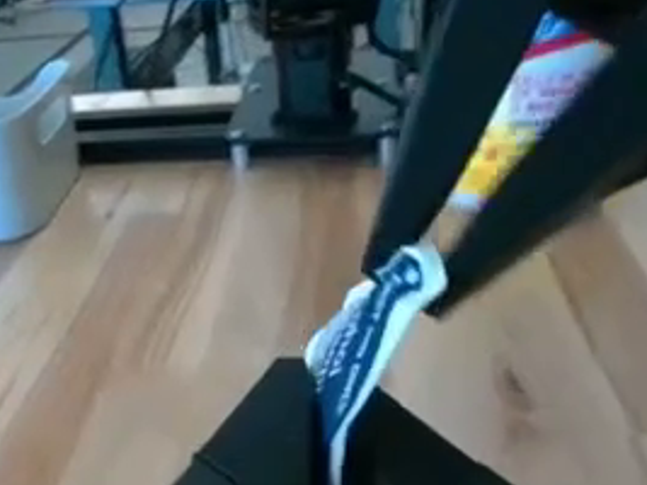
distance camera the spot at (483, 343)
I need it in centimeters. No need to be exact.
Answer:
37
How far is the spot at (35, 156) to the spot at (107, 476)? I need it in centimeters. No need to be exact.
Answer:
26
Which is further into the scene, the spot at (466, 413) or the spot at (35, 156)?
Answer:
spot at (35, 156)
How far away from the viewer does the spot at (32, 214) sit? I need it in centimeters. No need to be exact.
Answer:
49
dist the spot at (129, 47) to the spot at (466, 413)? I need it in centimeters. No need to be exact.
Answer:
150
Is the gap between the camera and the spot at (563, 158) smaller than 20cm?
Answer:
yes
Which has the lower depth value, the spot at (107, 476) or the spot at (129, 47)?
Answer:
spot at (107, 476)
